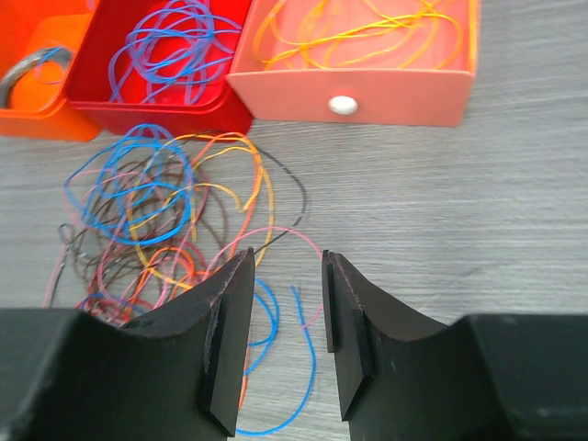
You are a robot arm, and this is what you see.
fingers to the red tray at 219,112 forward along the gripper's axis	7.2 inches
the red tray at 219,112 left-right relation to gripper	left
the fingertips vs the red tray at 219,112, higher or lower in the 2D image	lower
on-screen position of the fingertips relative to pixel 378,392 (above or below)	above
